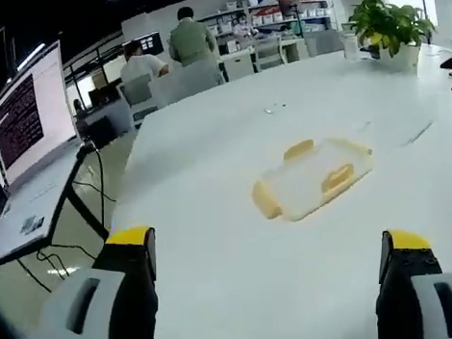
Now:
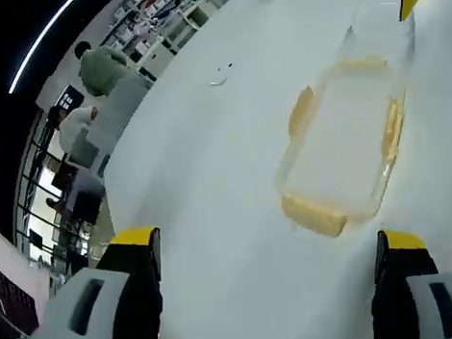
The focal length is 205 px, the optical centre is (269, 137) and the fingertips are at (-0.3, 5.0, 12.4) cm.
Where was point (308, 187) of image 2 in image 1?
[273, 189]
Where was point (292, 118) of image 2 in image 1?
[289, 151]
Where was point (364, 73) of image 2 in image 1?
[352, 151]
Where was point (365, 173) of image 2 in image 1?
[304, 195]
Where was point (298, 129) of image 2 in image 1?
[290, 159]
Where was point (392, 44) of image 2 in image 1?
[386, 144]
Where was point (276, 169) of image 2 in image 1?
[264, 172]
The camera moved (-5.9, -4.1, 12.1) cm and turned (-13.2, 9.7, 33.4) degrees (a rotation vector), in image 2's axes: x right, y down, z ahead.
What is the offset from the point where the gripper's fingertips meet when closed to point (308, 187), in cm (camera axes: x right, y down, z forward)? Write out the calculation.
Match in image 1: (273, 189)
Lens distortion: small
Corrected for the turn = (273, 189) rotated by (13.2, -9.7, -33.4) degrees = (254, 143)
Disparity in x = 254 - 308 = -54 px
Pixels from centre = 254 - 269 = -15 px
Depth = (focal length * move right - pixels from centre * move ahead) / disparity = (205 * (-5.9) - (-15) * 12.1) / (-54) = (-1209.5 - (-181.5)) / (-54) = -1028 / (-54) = 19.0 cm
Right of the camera: about 3.8 cm
Down from the camera: about 4.9 cm
From the fingertips = (right, down, depth) - fingertips = (3.8, 4.9, 19.0) - (-0.3, 5.0, 12.4) = (4.1, -0.1, 6.6) cm
If I closed now, would that point be between the fingertips? no
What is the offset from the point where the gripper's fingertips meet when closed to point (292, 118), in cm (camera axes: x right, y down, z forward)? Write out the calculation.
Match in image 1: (289, 151)
Lens distortion: small
Corrected for the turn = (289, 151) rotated by (13.2, -9.7, -33.4) degrees = (247, 102)
Disparity in x = 247 - 292 = -45 px
Pixels from centre = 247 - 269 = -22 px
Depth = (focal length * move right - pixels from centre * move ahead) / disparity = (205 * (-5.9) - (-22) * 12.1) / (-45) = (-1209.5 - (-266.2)) / (-45) = -943.3 / (-45) = 21.0 cm
Right of the camera = (x - centre x) * depth / focal length = (292 - 269) * 21.0 / 205 = 2.4 cm
Down from the camera = (y - centre y) * depth / focal length = (118 - 137) * 21.0 / 205 = -1.9 cm
From the fingertips = (right, down, depth) - fingertips = (2.4, -1.9, 21.0) - (-0.3, 5.0, 12.4) = (2.7, -6.9, 8.6) cm
If I closed now, would that point be between the fingertips? no
